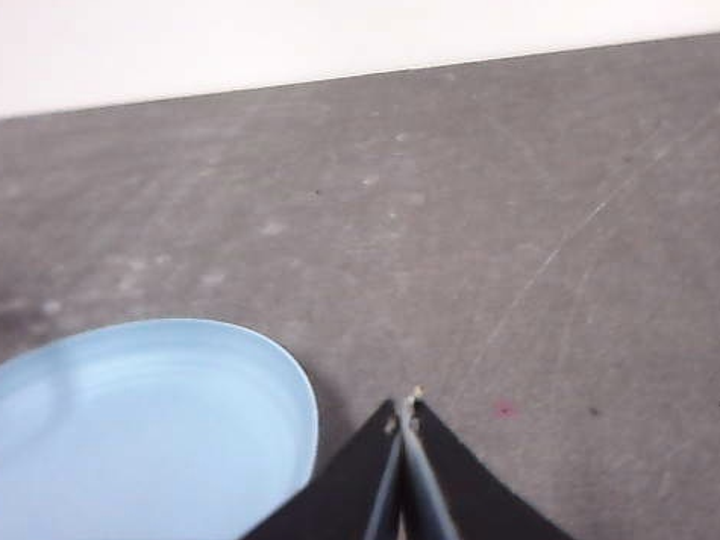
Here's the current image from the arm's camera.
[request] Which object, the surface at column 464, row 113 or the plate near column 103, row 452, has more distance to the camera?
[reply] The surface at column 464, row 113.
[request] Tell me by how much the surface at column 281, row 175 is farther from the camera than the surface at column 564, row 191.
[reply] Just about 11.1 cm.
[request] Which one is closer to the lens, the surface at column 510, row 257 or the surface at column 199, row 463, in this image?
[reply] The closer one is the surface at column 199, row 463.
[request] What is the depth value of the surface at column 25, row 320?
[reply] The surface at column 25, row 320 sits about 43.5 cm away.
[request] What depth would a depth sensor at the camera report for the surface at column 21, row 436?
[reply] About 33.4 cm from the camera.
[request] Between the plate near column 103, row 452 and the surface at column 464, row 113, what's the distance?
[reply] 42.2 cm or so.
